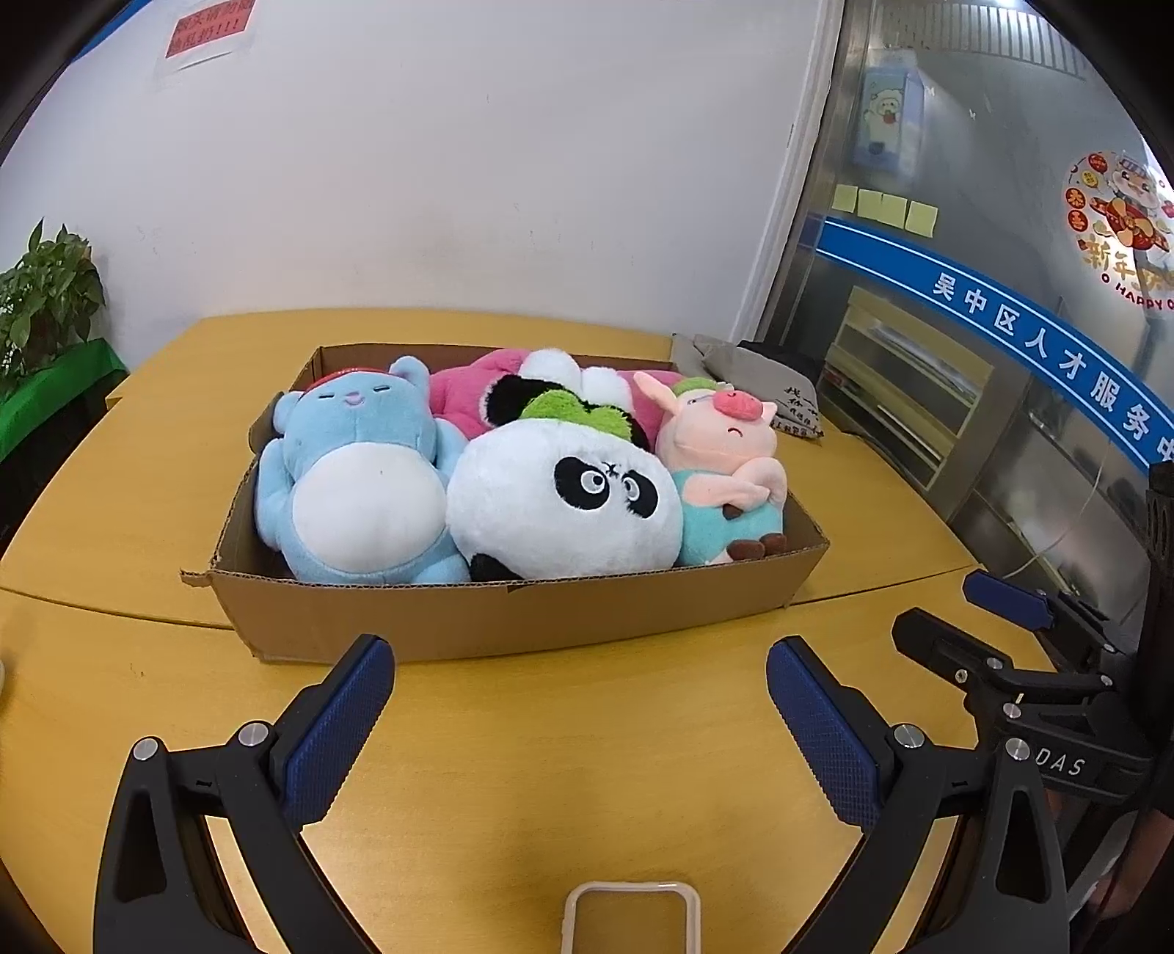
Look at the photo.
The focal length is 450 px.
Edge to edge, the panda plush at [556, 494] spans 0.15 m.
In this photo, of the cardboard box and the grey cloth, the one closer to the camera is the cardboard box.
